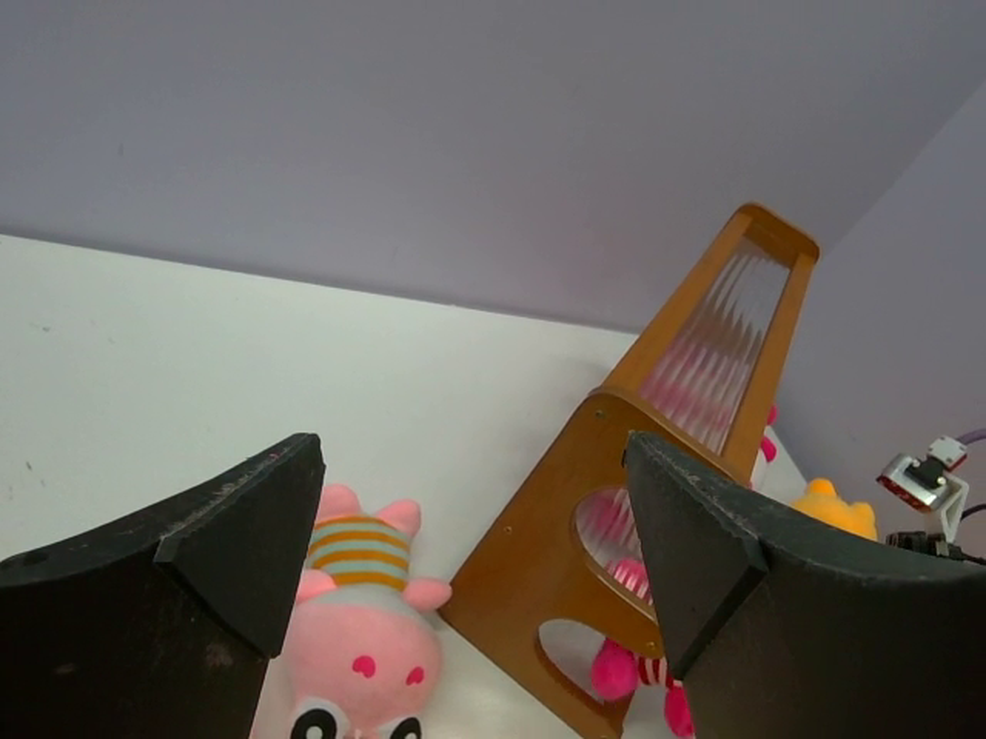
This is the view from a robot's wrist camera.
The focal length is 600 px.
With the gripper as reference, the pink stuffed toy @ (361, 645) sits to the left.
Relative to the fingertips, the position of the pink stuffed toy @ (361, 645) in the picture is lower.
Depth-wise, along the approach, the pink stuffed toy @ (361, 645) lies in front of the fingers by 34 millimeters.
